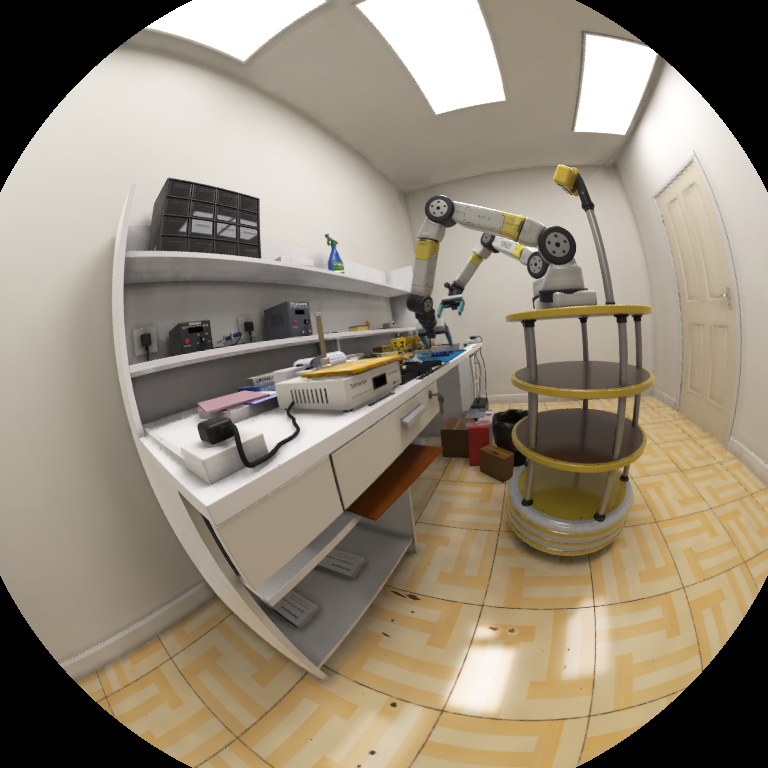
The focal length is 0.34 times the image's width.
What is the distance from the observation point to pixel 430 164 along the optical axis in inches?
78.78

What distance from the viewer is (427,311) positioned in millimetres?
892

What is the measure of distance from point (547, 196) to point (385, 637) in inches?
142.36

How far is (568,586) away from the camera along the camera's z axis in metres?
0.530

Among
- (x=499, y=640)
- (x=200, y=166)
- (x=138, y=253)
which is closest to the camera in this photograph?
(x=138, y=253)

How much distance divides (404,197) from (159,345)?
316.4 cm

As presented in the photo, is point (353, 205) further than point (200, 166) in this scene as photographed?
Yes

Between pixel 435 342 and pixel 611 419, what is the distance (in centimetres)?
226.6

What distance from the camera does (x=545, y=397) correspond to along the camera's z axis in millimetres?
2446

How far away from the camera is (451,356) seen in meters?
1.053

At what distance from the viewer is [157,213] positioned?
1.514 feet

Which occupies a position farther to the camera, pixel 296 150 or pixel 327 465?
pixel 296 150

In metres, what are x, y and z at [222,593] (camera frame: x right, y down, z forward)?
(-0.449, 0.582, 0.449)

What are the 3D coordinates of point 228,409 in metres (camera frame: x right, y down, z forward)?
(-0.318, 0.052, 0.462)

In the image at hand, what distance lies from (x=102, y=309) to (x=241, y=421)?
0.665 m

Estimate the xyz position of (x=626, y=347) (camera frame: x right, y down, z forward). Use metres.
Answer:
(0.664, -0.100, 0.482)

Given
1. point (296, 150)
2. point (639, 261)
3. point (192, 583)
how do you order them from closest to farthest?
point (192, 583) → point (296, 150) → point (639, 261)

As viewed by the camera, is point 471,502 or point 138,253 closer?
point 138,253

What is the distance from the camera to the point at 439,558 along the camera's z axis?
85.8 cm

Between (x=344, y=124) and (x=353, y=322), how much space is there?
1709 millimetres

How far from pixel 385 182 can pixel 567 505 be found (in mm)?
3106

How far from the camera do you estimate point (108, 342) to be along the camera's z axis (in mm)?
464

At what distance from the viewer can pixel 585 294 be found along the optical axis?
545 millimetres
